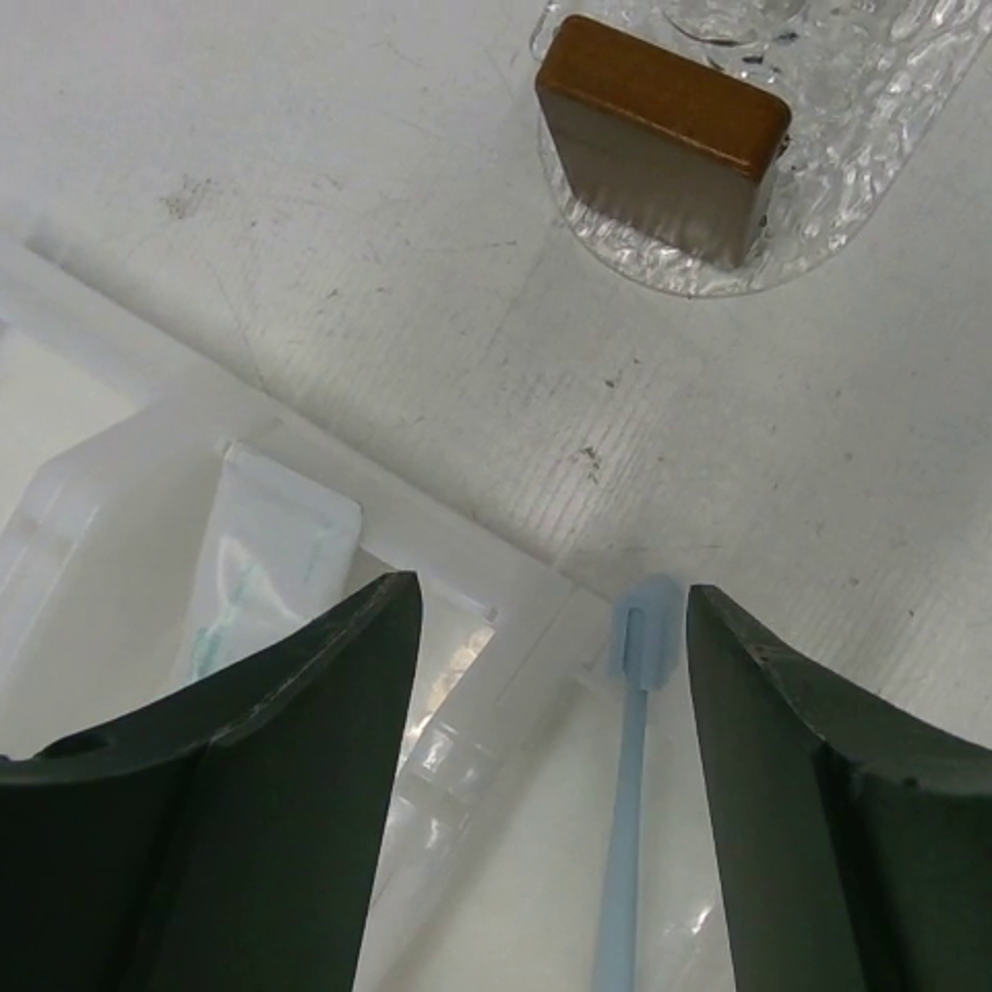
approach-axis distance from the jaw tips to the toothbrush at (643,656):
0.025 meters
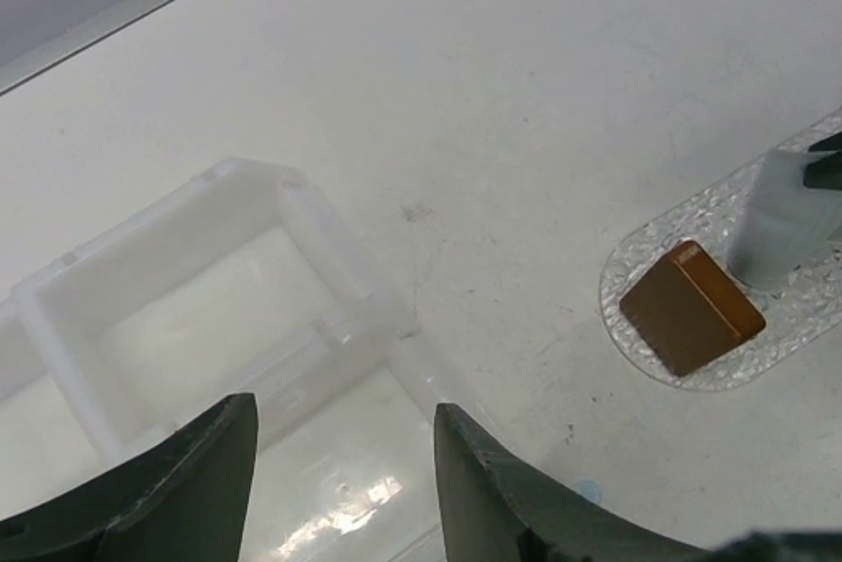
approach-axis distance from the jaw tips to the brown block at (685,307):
0.151 meters
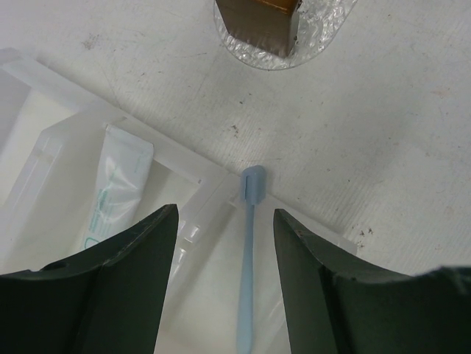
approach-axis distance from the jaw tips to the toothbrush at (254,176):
0.056 meters
